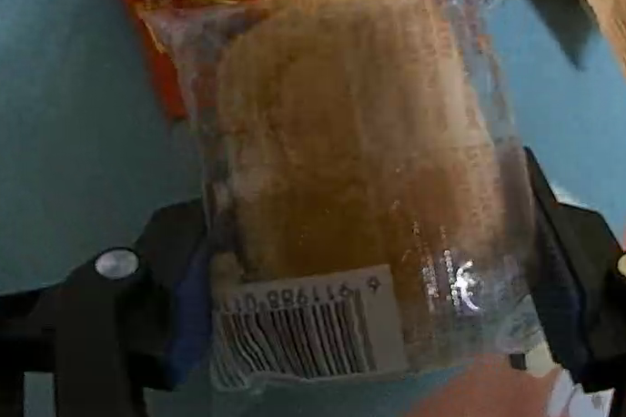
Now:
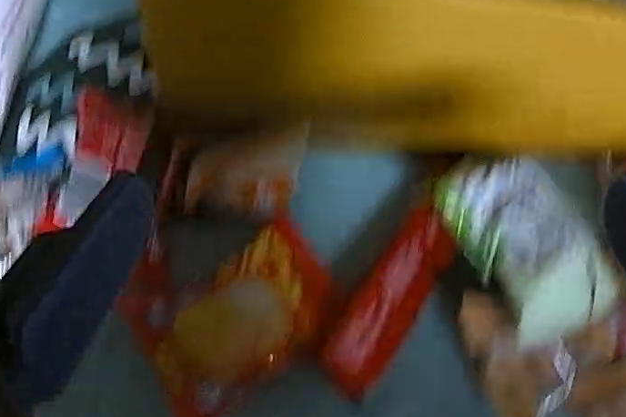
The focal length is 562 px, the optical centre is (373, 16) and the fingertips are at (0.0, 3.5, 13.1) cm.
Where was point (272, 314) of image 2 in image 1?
out of view
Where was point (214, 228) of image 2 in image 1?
out of view
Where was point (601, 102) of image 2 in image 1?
out of view
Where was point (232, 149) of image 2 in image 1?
out of view
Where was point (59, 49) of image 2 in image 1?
out of view
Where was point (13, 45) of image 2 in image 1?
out of view
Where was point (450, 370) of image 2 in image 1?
[531, 27]
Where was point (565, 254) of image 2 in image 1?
out of view
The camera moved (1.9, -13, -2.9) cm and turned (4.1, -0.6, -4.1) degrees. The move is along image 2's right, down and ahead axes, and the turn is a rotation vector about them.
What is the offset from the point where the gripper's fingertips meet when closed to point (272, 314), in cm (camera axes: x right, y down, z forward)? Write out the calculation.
Match in image 1: out of view, so can't triangulate
Depth by eye ≈ 18.9 cm
Right of the camera ≈ -3.8 cm
Down from the camera ≈ 11.3 cm
Offset = (right, down, depth) - fingertips = (-3.8, 11.3, 18.9) - (0.0, 3.5, 13.1) = (-3.8, 7.8, 5.8) cm
Would the fingertips close on that exact spot? no
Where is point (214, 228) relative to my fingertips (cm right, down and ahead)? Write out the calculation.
Match in image 1: out of view, so can't triangulate
Depth by eye ≈ 23.1 cm
Right of the camera ≈ -7.1 cm
Down from the camera ≈ 9.5 cm
Offset = (right, down, depth) - fingertips = (-7.1, 9.5, 23.1) - (0.0, 3.5, 13.1) = (-7.1, 6.0, 10.0) cm
Would the fingertips close on that exact spot? no
